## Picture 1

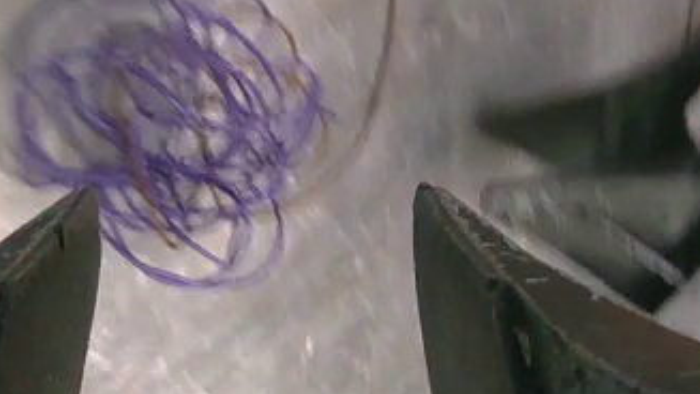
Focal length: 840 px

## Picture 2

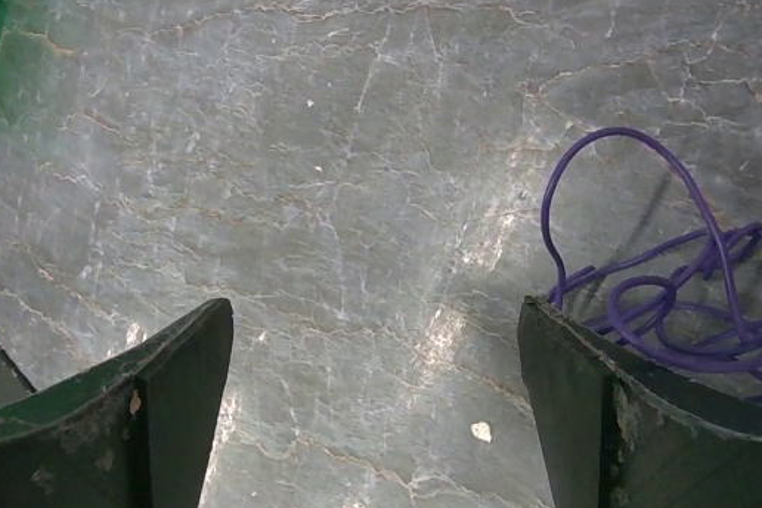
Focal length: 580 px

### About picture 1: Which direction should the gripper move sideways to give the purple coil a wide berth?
Right

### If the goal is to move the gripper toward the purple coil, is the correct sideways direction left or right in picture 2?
Right

